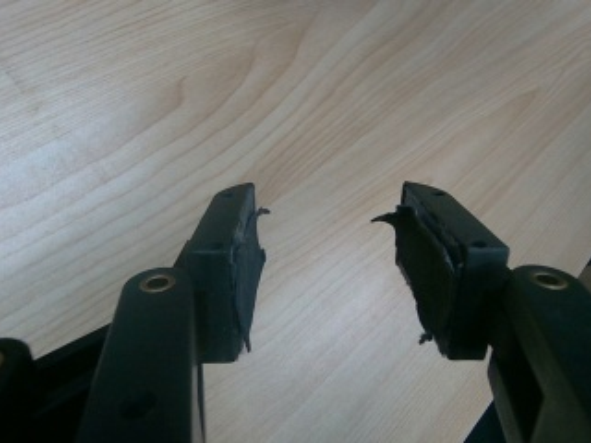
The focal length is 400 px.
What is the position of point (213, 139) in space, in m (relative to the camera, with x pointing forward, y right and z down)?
(0.220, -0.045, -0.045)

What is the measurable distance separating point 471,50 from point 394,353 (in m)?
0.237

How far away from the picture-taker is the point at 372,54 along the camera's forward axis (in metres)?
0.272

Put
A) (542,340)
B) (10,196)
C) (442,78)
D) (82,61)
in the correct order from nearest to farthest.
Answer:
(542,340)
(10,196)
(82,61)
(442,78)

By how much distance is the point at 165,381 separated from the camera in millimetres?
55

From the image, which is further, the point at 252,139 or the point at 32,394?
the point at 252,139

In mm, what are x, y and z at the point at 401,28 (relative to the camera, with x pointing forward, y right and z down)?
(287, 77, -139)

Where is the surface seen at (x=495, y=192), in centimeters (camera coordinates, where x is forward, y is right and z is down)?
(27.9, 14.1, -2.0)

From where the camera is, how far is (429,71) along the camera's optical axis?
0.939 feet

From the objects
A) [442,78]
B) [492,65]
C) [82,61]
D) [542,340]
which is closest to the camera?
[542,340]

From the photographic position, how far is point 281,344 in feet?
0.671

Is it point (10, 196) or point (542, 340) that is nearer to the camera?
point (542, 340)

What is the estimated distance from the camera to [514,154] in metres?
0.295

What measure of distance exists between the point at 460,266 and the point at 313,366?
0.483 feet

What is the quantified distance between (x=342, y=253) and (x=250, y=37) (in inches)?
5.57

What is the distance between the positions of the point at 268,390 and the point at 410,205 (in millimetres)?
133

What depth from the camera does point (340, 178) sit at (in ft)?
0.788

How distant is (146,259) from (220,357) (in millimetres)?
122

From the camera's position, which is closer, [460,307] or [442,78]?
[460,307]

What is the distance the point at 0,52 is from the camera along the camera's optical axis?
195mm

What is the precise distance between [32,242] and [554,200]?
33.6 cm

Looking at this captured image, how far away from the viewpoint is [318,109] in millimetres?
247

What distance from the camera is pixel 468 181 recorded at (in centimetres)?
27.3
